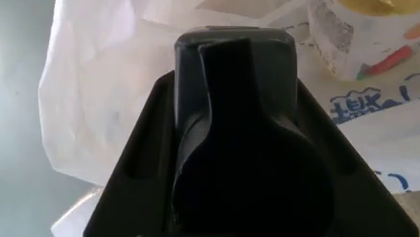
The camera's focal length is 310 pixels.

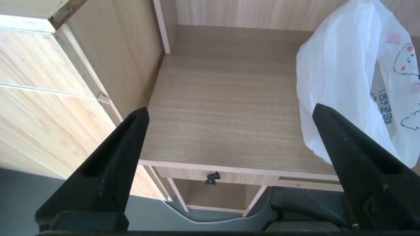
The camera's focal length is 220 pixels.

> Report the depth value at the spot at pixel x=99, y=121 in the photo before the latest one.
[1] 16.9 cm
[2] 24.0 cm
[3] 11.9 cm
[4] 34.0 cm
1
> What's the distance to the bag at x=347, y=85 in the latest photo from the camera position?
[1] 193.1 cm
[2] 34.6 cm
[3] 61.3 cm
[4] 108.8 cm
2
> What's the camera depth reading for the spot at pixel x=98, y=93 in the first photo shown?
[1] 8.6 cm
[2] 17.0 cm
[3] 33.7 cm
2
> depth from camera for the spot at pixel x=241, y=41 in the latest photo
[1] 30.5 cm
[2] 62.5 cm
2
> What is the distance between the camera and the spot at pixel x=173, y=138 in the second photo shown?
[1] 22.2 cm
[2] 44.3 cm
2
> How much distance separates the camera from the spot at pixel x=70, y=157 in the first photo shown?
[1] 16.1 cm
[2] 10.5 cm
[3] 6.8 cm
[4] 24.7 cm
1
